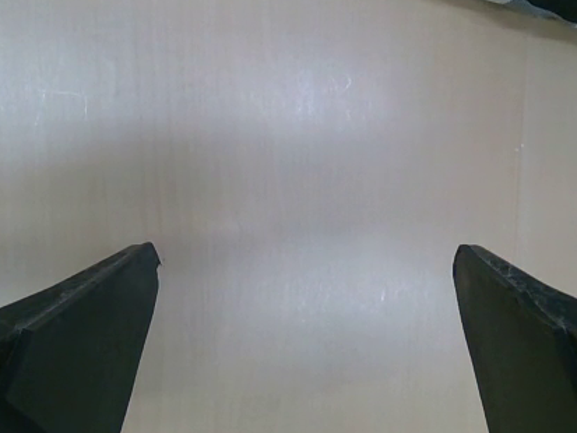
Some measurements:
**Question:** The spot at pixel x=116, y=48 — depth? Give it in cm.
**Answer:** Approx. 20.2 centimeters.

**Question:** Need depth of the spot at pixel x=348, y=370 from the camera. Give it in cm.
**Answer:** Approx. 24.9 centimeters.

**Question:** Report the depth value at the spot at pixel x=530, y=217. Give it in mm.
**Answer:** Approx. 272 millimeters.

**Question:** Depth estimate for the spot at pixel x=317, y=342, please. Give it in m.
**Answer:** Approx. 0.242 meters.

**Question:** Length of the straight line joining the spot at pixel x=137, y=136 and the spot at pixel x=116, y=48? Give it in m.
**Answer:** Approx. 0.033 meters.

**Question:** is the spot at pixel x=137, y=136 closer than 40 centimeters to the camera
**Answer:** Yep.

